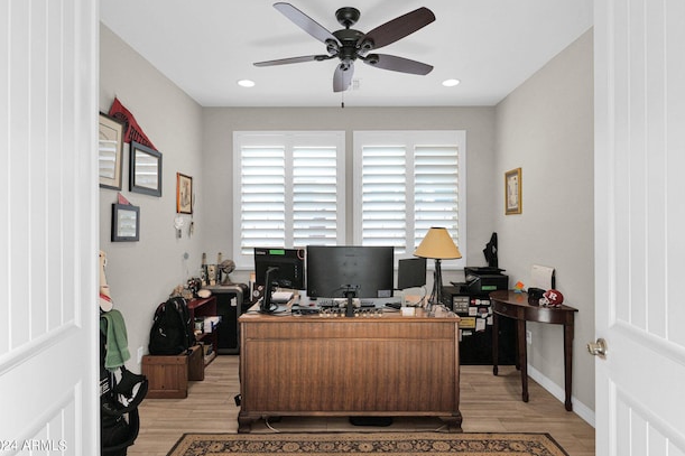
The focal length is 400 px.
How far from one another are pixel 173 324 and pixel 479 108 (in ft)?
13.3

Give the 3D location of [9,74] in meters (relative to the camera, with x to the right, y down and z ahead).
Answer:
(-0.78, -0.36, 0.93)

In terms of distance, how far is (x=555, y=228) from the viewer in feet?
11.1

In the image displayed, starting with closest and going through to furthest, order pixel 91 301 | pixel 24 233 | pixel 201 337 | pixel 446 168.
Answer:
pixel 24 233
pixel 91 301
pixel 201 337
pixel 446 168

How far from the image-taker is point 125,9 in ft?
8.61

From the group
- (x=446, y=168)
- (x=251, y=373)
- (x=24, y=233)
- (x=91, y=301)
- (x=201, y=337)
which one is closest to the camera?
(x=24, y=233)

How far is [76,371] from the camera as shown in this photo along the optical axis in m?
1.25

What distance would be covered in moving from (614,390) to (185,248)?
3931 millimetres

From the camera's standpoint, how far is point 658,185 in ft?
3.45

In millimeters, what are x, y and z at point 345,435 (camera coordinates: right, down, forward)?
(24, 1421, 2722)

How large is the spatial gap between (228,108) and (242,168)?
75cm

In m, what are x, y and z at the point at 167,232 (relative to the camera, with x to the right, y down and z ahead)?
(-1.69, 0.04, 3.84)

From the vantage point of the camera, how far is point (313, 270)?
9.66 ft

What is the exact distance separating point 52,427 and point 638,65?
1.96 metres

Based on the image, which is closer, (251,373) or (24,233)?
(24,233)

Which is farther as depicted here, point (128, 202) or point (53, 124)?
point (128, 202)

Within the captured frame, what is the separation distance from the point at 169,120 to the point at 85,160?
288 cm

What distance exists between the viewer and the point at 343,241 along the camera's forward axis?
4734 millimetres

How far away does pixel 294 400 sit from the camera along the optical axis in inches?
110

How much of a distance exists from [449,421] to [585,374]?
1.11m

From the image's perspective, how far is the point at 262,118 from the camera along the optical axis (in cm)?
478

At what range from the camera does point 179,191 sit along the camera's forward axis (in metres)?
4.09

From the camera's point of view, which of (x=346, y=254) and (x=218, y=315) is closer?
(x=346, y=254)
